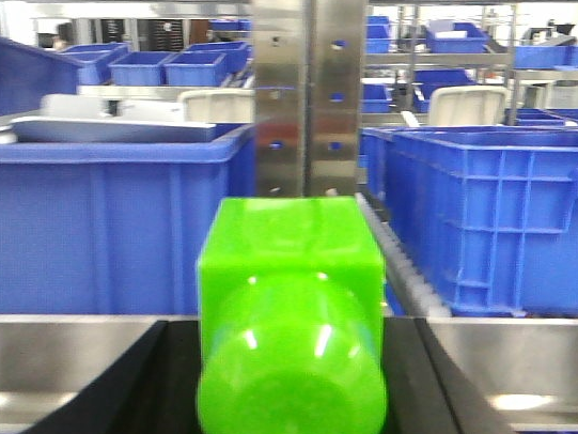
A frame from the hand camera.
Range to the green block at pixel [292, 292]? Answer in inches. 3.3 inches from the camera.
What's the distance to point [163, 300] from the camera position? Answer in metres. I'd estimate 0.471 metres.
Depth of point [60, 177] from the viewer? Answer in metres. It's roughly 0.437 metres from the lens.
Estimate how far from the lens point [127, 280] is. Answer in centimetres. Estimated at 46.5 centimetres.
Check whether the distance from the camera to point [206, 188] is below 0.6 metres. yes
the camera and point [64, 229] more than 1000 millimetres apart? no
